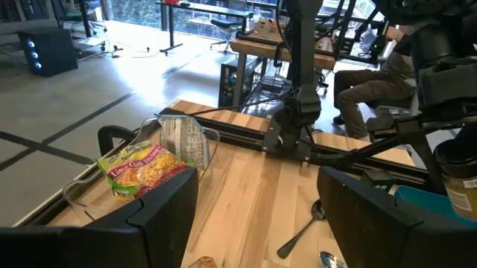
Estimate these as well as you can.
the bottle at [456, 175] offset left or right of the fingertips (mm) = 235 to the right
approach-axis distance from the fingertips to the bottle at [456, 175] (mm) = 144
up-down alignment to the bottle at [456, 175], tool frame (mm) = 79 down
